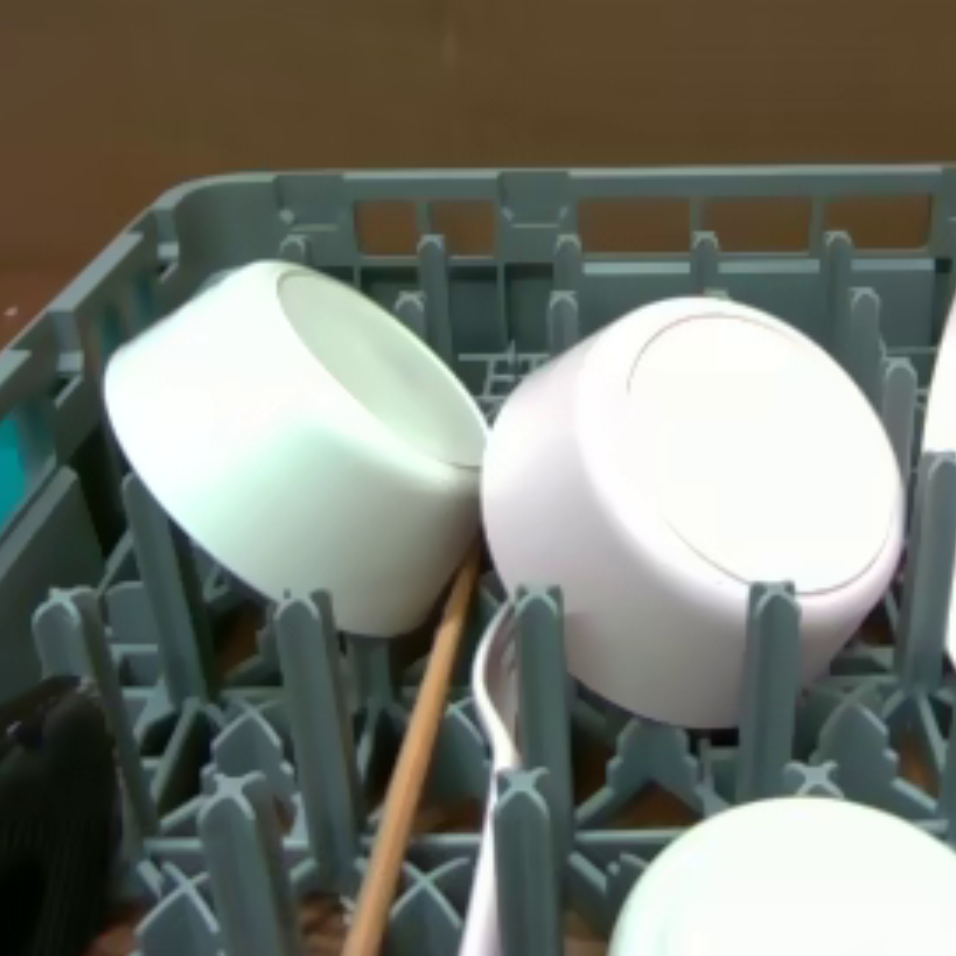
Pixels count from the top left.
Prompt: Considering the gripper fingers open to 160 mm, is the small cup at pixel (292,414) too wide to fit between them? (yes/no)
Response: No

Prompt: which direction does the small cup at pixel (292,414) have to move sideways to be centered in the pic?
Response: Right

